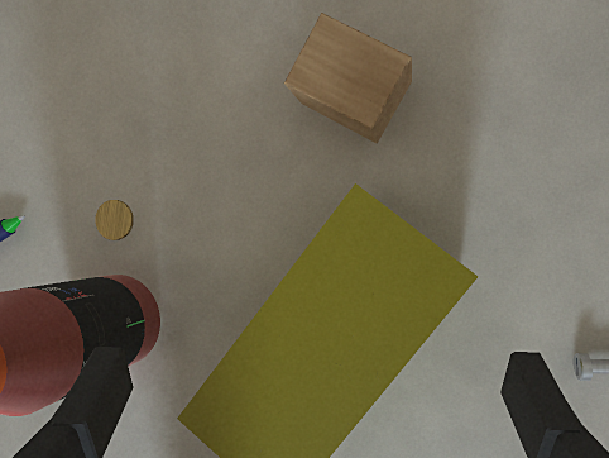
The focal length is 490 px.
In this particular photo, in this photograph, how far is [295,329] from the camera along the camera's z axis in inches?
6.89

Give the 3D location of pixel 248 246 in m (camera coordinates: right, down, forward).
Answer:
(-0.027, 0.008, 0.240)

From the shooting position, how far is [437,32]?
0.725ft

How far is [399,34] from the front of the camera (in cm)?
22.4

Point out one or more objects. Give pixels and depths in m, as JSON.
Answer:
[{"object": "block", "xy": [325, 347], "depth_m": 0.173}, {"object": "coin", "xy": [114, 219], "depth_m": 0.253}, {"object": "bottle", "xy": [28, 347], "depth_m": 0.173}]

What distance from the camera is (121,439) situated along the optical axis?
0.255 meters

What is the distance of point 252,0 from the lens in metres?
0.240

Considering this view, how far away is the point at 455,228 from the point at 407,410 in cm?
8.7

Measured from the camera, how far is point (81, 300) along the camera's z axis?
203 millimetres

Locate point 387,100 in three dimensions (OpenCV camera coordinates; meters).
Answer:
(0.033, -0.050, 0.192)

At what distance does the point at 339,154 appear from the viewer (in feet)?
0.756

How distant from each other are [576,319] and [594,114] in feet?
0.290

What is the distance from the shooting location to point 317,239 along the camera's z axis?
0.173 meters
